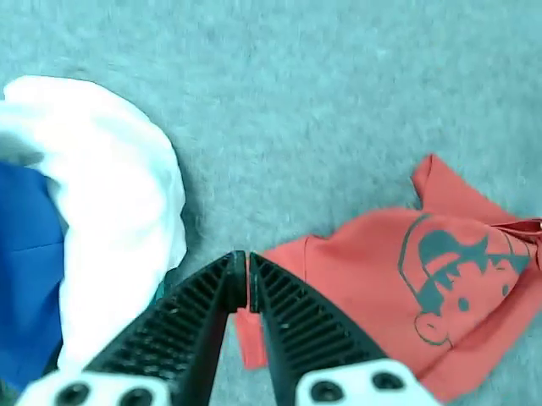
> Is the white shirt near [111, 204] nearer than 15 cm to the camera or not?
no
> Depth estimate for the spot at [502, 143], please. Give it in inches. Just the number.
16.0
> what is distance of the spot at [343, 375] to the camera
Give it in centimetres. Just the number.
7.6
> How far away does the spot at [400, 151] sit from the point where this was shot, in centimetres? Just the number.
40.1
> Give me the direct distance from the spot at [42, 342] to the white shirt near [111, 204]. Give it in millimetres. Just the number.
120
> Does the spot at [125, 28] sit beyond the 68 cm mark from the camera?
no
